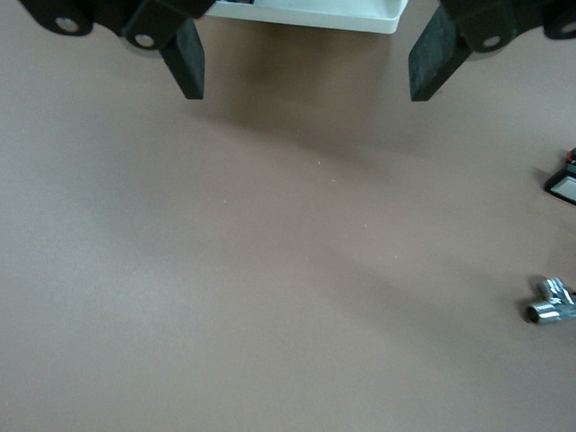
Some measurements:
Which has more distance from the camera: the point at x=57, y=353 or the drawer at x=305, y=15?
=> the drawer at x=305, y=15
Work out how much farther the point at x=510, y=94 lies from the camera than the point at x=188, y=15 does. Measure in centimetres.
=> ~33.0 cm
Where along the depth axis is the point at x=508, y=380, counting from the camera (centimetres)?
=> ~29.5 cm
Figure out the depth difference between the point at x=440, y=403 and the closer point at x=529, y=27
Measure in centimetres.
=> ~18.3 cm
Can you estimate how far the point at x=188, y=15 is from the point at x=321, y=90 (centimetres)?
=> ~35.4 cm
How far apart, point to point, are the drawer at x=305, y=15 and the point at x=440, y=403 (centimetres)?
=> ~45.8 cm
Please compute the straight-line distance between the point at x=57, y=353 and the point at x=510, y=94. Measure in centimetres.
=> ~55.5 cm
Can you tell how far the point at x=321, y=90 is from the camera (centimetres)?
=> ~42.1 cm
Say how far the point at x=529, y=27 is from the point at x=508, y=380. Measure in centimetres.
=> ~29.9 cm
